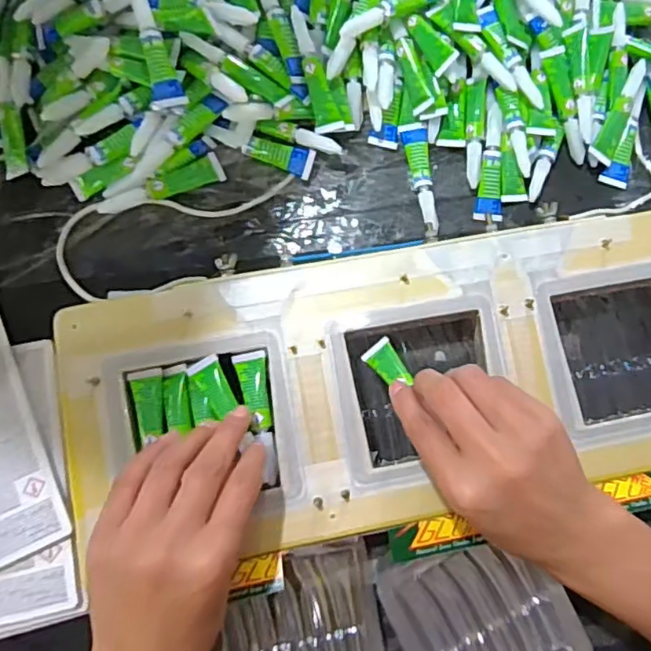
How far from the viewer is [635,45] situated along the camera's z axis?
0.419 meters

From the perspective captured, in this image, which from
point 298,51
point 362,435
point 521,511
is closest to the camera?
point 521,511

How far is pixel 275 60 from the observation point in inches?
16.62

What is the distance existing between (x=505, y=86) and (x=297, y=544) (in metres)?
0.334

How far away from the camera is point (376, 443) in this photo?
38.4cm

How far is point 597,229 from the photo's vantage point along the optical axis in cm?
37.7

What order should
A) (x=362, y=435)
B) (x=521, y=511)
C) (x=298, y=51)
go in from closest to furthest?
(x=521, y=511) → (x=362, y=435) → (x=298, y=51)

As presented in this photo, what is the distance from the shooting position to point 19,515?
1.321ft

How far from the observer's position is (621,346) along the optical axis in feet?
1.701

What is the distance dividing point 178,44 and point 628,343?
0.433 meters

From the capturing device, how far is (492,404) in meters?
0.293

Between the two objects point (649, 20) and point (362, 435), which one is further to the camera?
point (649, 20)

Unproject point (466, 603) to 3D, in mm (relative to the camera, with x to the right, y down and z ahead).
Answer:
(91, 176, 370)

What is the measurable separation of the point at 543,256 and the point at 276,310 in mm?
176

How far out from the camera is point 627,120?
1.354 feet

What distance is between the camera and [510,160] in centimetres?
41.8

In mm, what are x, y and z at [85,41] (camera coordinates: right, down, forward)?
(-156, -193, 450)

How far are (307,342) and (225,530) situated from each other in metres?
0.123

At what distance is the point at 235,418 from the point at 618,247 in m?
0.265

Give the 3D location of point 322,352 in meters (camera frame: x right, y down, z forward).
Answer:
(0.002, 0.018, 0.383)

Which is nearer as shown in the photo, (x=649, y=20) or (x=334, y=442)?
(x=334, y=442)

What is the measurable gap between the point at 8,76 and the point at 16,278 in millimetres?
139

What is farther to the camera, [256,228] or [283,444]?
[256,228]
